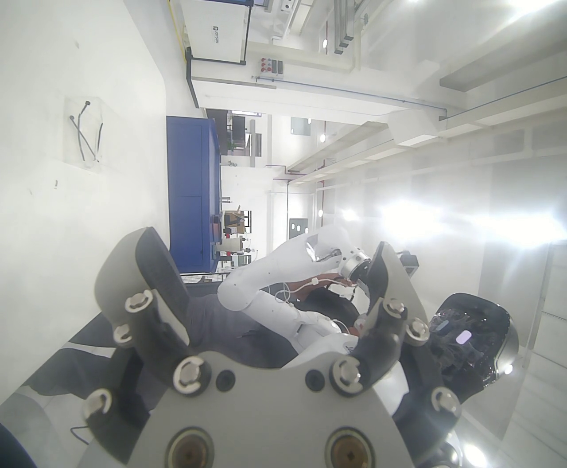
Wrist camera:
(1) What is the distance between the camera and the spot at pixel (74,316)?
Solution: 0.28 meters, roughly.
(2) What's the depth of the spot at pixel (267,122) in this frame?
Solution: 6.66 meters from the camera.
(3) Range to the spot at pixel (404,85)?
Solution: Looks like 4.53 meters.
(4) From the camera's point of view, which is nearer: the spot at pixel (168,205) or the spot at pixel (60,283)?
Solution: That would be the spot at pixel (60,283).
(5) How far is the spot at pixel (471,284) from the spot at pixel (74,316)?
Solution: Estimated: 6.15 meters.
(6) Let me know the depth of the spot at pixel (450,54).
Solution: I'd say 3.57 meters.
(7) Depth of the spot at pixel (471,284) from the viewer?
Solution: Roughly 4.34 meters from the viewpoint.
